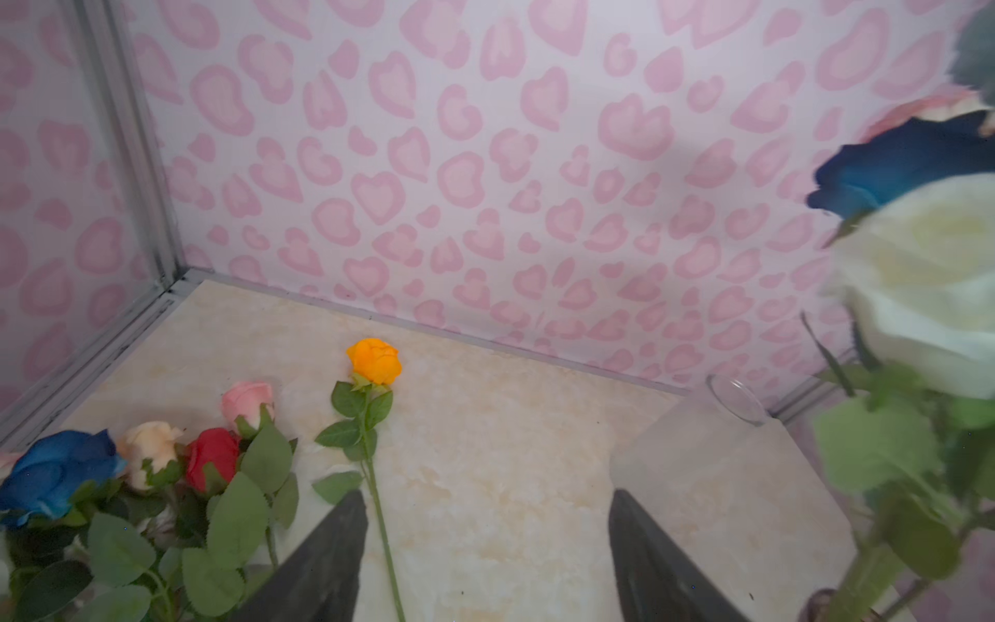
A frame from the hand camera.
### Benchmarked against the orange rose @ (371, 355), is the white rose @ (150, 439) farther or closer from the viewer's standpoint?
closer

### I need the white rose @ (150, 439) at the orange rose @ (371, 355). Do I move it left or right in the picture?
right

